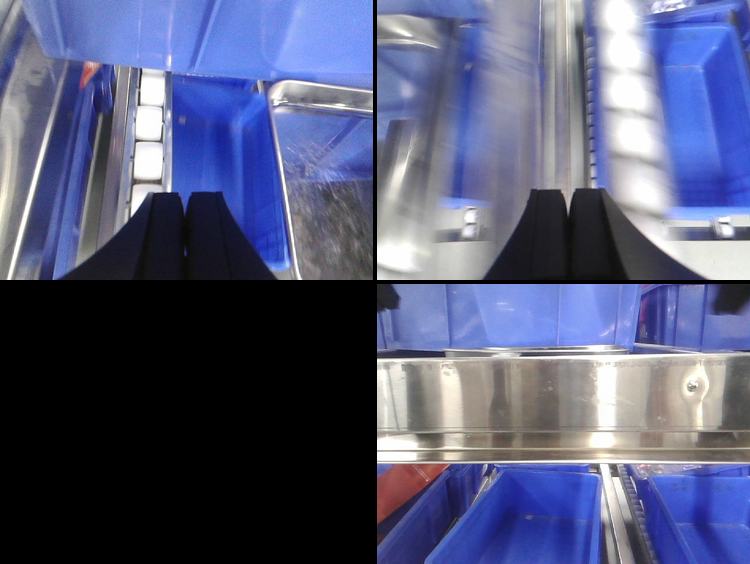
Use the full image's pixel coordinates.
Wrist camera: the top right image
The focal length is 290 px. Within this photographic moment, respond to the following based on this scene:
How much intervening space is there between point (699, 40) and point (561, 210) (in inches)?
30.68

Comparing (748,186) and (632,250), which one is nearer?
(632,250)

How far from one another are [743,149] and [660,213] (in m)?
0.54

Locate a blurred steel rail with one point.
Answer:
[557,88]

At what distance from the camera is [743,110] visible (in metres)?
0.64

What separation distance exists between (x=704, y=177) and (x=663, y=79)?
0.29 m

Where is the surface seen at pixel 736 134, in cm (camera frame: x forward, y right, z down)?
(67.1, 40.0, 1.0)

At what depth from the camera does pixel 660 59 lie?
81.0 cm

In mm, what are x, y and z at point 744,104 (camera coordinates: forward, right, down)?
(635, 397, -55)

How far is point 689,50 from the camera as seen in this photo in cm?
77.7

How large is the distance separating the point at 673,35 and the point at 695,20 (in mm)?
59

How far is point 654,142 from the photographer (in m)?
0.23

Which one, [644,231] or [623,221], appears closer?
[623,221]

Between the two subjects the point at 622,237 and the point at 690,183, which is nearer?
the point at 622,237

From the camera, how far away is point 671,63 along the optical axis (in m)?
0.82

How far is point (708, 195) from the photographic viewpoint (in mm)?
695

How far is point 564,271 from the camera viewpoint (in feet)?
0.24

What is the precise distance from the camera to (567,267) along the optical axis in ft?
0.24
